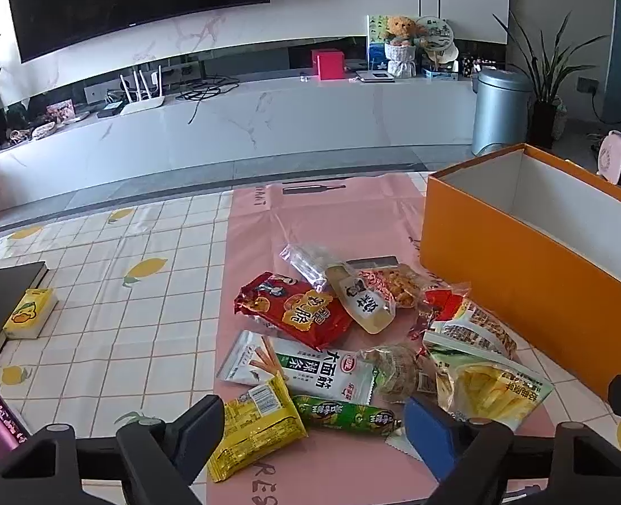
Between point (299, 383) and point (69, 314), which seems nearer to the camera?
point (299, 383)

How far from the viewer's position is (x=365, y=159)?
1.71 meters

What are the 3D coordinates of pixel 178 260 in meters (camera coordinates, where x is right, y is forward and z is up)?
(-0.166, 0.516, -0.008)

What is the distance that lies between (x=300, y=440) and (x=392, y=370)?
0.09 m

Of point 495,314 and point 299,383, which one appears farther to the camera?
point 495,314

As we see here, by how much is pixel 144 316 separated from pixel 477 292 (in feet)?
1.18

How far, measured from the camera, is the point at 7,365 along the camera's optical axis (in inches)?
15.04

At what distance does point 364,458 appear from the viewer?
0.944ft

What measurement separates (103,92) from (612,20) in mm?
2741

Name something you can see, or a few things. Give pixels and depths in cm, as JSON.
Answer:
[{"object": "red bag", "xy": [290, 309], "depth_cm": 39.0}, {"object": "yellow packet", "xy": [256, 425], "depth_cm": 30.1}, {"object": "pink mat", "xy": [256, 219], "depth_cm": 57.3}, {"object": "checked tablecloth", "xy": [131, 320], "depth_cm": 43.1}, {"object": "green sausage stick", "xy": [346, 417], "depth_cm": 30.2}, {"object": "black book", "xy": [1, 298], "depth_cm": 46.1}]

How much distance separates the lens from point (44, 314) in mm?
434

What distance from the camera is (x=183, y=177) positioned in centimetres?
170.0

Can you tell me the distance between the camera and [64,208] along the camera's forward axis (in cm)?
162.2

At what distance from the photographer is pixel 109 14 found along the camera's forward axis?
146.6cm

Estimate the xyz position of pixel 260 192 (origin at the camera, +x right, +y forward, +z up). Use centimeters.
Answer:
(-7.7, 64.3, 9.3)

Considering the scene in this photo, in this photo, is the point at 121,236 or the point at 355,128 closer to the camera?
the point at 121,236

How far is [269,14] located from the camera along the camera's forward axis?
5.440ft

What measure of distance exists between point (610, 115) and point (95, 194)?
2.84 metres
